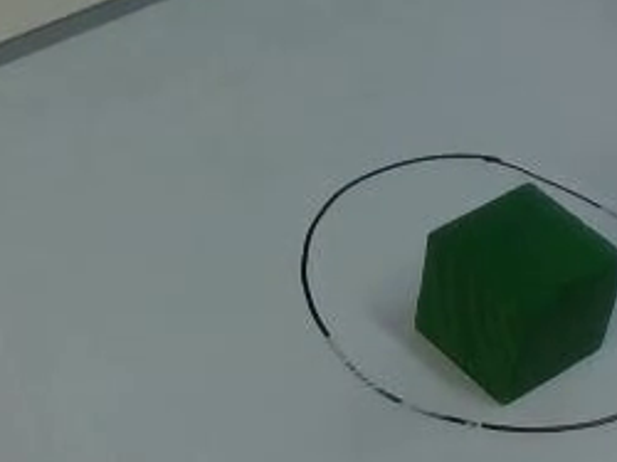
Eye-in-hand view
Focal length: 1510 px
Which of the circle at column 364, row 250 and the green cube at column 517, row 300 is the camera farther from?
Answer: circle
